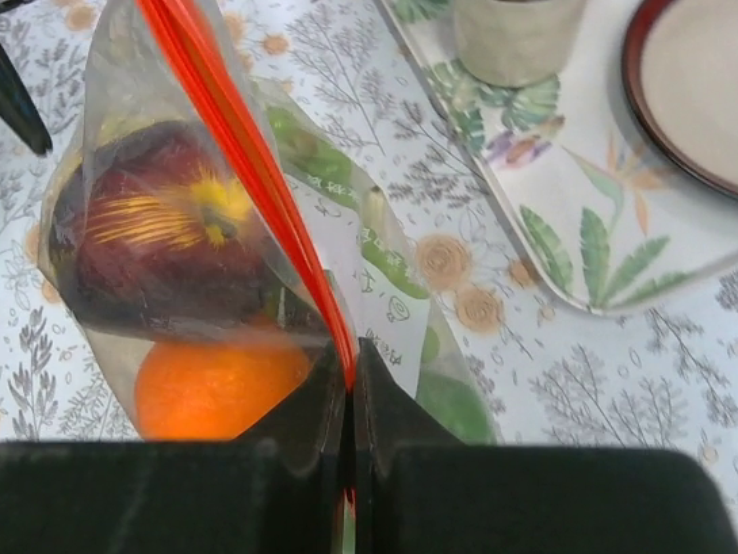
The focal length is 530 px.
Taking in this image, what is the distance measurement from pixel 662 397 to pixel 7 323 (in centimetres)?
45.4

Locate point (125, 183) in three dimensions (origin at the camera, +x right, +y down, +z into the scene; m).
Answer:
(-0.073, -0.028, 0.158)

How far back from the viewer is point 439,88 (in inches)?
15.59

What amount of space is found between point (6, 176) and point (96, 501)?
1.657 ft

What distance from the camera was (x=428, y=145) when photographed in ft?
1.28

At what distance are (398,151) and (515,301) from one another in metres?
0.14

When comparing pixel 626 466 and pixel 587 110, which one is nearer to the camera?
pixel 626 466

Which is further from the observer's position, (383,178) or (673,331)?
(383,178)

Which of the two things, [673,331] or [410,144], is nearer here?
[673,331]

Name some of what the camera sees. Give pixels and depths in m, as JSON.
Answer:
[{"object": "leaf-patterned tray", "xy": [559, 243], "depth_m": 0.349}]

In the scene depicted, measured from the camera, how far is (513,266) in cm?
35.2

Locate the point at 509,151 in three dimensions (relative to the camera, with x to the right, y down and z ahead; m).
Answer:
(0.098, -0.088, 0.373)

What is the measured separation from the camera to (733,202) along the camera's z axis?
340 millimetres

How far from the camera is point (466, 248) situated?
0.36m

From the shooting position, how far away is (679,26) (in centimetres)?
37.2

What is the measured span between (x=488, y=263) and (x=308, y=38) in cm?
24.1

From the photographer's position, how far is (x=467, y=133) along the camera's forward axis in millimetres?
382

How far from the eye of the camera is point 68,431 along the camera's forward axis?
0.36 meters
